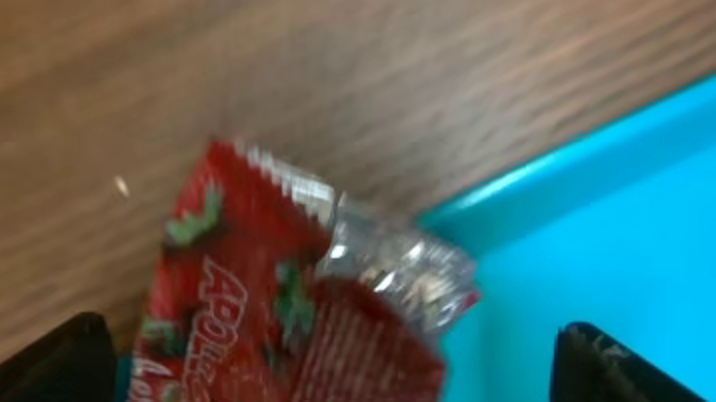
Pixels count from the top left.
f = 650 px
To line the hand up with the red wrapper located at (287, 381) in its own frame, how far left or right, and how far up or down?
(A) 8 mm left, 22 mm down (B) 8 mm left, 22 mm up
(A) 8 mm left, 22 mm down
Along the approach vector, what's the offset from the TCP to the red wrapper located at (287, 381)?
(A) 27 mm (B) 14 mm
(B) 14 mm
